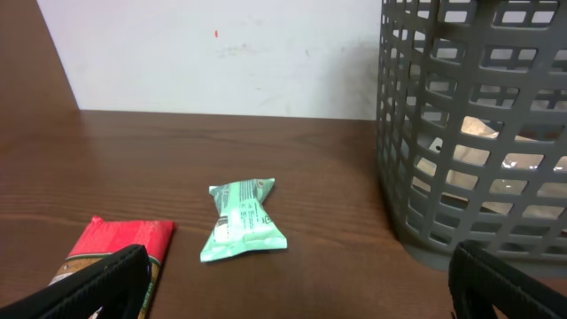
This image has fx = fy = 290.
In an image editor, if I drag the mint-green packet at (244, 231) horizontally until it overlaps the gripper, which direction, left or right, do I drag? Return JSON. Answer: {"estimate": "right"}
If the picture were gradually cropped from its right side, which of the mint-green packet at (244, 231) or the red packet at (107, 236) would survive longer? Return JSON. Answer: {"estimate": "the red packet"}
